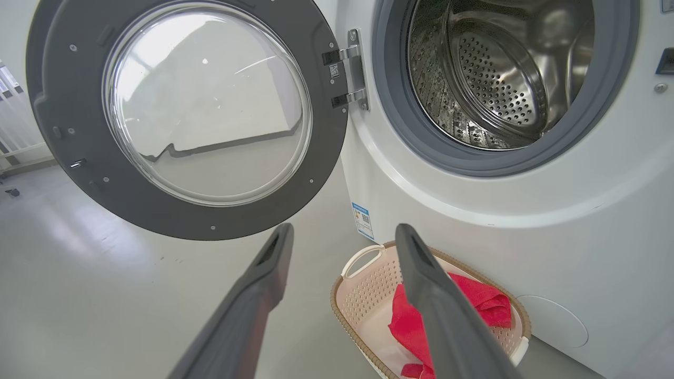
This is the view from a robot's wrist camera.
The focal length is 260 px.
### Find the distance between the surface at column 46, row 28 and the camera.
0.286 m

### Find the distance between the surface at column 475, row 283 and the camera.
0.415 m

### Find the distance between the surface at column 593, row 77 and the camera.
0.237 m

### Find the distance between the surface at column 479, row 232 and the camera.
0.414 m

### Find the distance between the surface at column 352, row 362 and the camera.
0.486 m

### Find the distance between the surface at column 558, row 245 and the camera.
0.322 m

